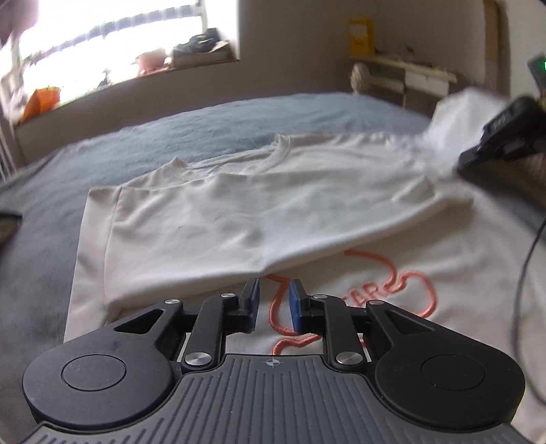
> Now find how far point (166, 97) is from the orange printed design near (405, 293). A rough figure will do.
about 1.39m
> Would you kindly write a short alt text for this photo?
A black gripper in front of white fabric with an orange-red line design, lying on a grey-blue surface.
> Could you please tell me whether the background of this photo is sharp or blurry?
It's blurry.
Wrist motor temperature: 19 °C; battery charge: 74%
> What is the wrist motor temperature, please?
19 °C
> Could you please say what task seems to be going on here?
The robot or hand-held gripper seems to be handling or folding a white piece of clothing.
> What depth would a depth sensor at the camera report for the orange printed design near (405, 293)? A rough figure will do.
about 0.17m
